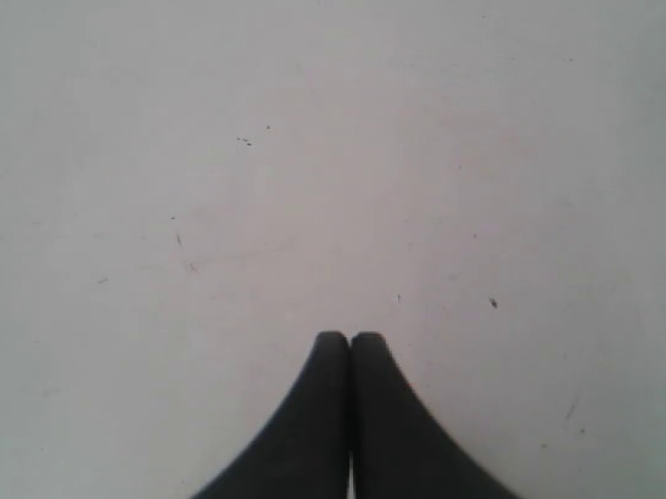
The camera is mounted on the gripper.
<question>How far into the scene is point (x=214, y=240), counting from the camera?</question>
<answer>Relative to the camera, point (x=214, y=240) sits at a depth of 25.8cm.</answer>
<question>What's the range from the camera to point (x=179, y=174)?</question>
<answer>Along the camera's viewing axis, point (x=179, y=174) is 27.6cm out.</answer>
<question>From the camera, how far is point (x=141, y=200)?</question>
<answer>In camera coordinates, point (x=141, y=200) has a depth of 26.4cm.</answer>
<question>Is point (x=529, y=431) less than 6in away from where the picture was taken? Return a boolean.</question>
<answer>False</answer>
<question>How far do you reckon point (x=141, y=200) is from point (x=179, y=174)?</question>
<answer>The distance from point (x=141, y=200) to point (x=179, y=174) is 2.2cm.</answer>
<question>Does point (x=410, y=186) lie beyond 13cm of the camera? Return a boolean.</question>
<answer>True</answer>
